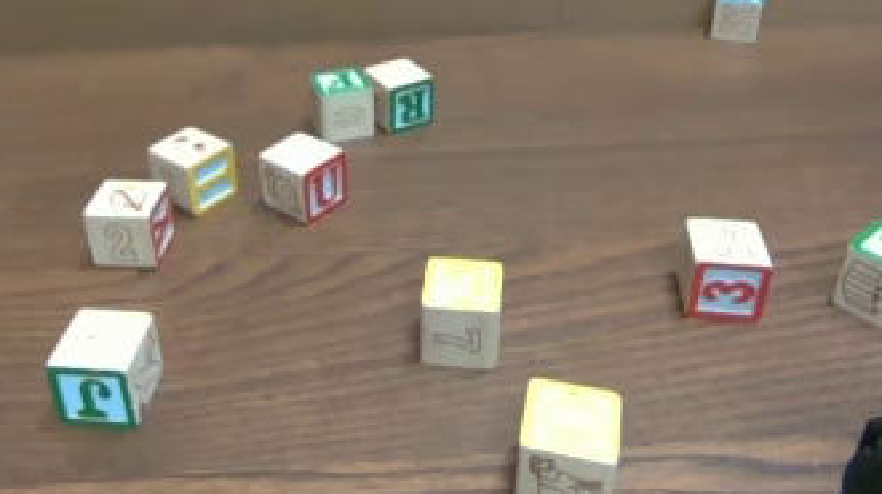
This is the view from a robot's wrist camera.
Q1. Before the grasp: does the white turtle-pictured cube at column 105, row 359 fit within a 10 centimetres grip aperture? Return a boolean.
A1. true

